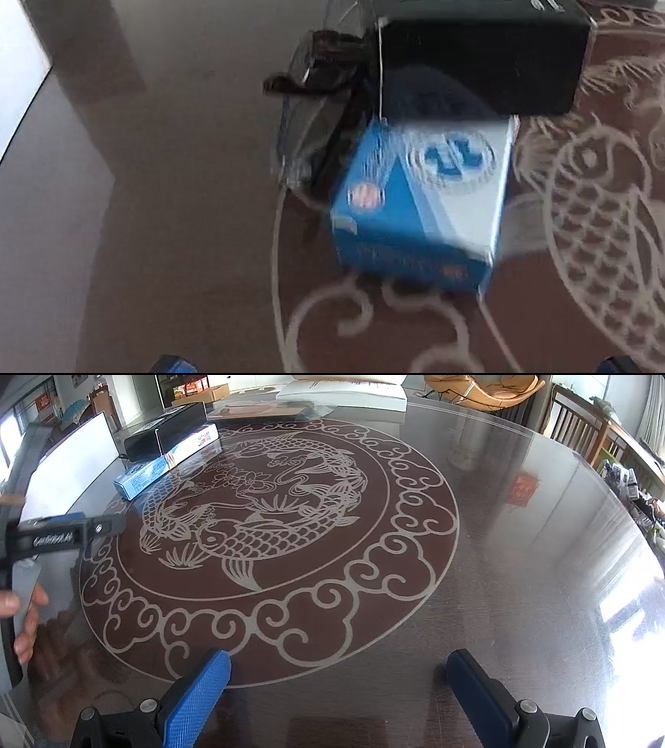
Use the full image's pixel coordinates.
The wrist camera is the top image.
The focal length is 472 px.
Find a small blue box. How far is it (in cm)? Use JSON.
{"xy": [423, 202], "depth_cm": 11.5}
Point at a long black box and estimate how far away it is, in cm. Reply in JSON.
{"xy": [466, 11], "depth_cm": 10.3}
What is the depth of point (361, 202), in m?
0.115
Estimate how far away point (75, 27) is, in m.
0.230
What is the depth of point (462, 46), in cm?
10.8
